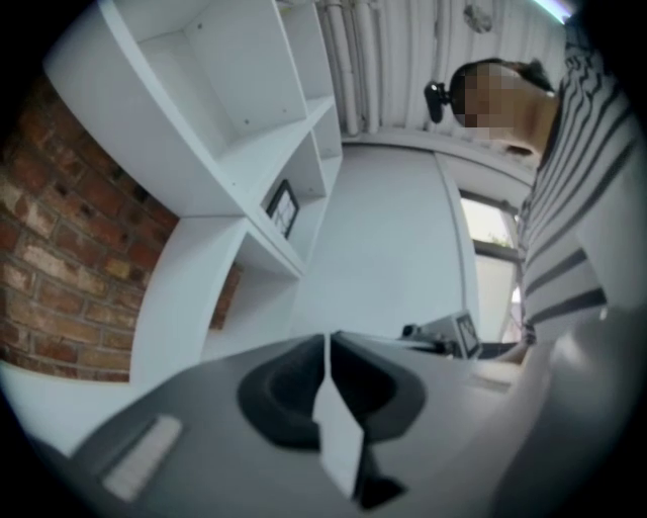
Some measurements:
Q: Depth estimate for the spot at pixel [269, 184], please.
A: 24.5 centimetres.
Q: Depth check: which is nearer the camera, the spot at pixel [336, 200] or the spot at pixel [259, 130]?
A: The spot at pixel [259, 130].
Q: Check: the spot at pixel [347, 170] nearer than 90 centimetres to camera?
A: No.
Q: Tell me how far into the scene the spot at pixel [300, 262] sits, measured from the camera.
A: 43.0 centimetres.
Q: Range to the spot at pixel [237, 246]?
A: 21.2 centimetres.
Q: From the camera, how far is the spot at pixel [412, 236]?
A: 85.6 centimetres.
